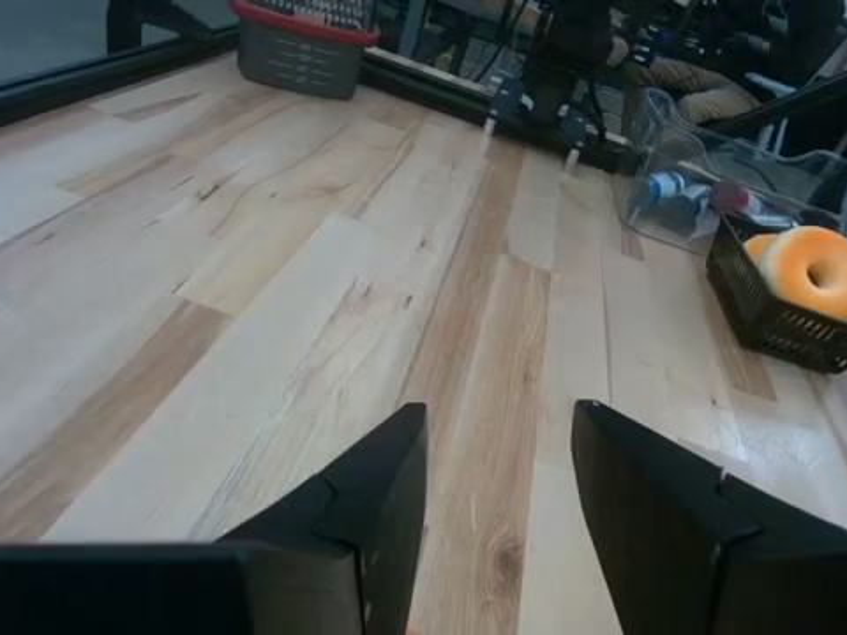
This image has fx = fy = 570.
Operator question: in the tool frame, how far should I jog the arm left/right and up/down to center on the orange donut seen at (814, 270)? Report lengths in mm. right 257 mm, down 52 mm
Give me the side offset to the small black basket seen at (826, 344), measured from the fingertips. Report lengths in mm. right 273 mm
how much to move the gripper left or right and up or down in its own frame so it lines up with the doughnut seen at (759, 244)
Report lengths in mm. right 243 mm, down 44 mm
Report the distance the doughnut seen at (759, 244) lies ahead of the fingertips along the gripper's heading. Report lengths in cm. 37.4 cm
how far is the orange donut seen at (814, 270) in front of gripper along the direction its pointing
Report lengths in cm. 31.7 cm
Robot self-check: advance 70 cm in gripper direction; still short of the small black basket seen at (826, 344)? no
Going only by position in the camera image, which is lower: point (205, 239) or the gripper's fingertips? the gripper's fingertips
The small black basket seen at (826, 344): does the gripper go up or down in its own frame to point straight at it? down
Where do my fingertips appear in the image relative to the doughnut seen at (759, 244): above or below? below
